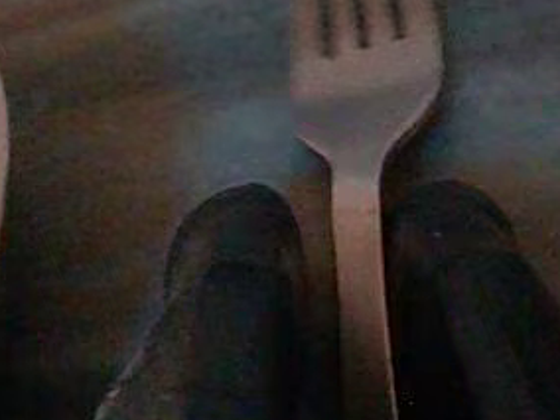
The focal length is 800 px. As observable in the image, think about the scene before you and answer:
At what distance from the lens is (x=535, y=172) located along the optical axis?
105mm

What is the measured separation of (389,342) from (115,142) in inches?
2.71

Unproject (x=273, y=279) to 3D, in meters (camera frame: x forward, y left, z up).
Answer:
(0.075, 0.001, -0.006)

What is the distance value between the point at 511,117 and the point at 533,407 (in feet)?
0.19

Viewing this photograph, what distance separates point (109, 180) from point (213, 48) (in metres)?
0.03

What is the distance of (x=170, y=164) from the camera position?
0.13 metres

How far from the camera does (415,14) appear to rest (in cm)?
12.7

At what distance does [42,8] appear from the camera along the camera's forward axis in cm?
17.4

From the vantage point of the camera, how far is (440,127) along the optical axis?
0.12 meters

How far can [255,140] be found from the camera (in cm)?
12.7

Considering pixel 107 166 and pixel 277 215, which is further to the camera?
pixel 107 166

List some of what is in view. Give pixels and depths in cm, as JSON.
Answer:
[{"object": "fork", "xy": [353, 89], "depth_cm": 12.4}]

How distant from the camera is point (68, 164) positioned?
14.2 centimetres

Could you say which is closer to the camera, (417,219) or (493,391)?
(493,391)

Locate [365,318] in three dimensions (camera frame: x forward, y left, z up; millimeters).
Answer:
(96, -10, -13)

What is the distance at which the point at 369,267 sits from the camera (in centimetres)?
10.2

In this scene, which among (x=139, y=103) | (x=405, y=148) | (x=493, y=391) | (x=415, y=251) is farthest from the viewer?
(x=139, y=103)
